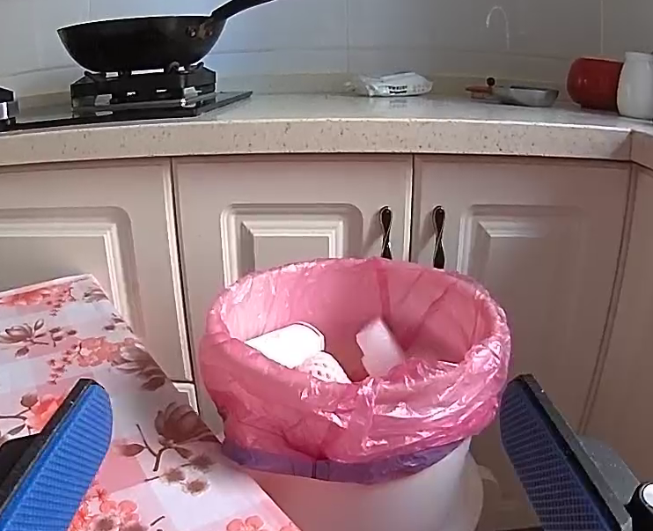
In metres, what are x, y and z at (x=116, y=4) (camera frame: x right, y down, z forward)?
(-0.478, -0.594, 1.073)

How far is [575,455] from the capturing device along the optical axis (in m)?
0.089

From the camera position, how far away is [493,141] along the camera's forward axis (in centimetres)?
59.2

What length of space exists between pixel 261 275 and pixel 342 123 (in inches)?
7.97

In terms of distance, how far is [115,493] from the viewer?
0.325 metres

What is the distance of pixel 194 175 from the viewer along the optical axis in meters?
0.641

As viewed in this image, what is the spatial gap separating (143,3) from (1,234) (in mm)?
676

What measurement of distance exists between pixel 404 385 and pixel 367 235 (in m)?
0.356

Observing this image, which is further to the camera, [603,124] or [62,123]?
[62,123]

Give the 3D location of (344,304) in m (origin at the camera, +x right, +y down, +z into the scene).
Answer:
(0.018, 0.039, 0.550)

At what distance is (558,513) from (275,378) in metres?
0.260

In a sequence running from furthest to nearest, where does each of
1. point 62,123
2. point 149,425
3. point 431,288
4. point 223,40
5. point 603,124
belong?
1. point 223,40
2. point 62,123
3. point 603,124
4. point 431,288
5. point 149,425

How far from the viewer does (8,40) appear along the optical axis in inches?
43.20

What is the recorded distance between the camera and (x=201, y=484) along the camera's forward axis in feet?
1.119

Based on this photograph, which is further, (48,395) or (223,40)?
(223,40)

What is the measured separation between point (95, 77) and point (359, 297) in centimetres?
60.6

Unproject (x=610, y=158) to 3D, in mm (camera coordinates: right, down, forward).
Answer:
(355, -129, 602)

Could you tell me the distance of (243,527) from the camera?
1.011 feet

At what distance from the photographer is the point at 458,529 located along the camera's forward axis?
46.2 centimetres

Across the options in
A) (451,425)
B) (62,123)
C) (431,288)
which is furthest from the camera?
(62,123)

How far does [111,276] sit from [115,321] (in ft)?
0.515

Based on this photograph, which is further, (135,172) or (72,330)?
(135,172)

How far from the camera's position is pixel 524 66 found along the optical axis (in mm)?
1105
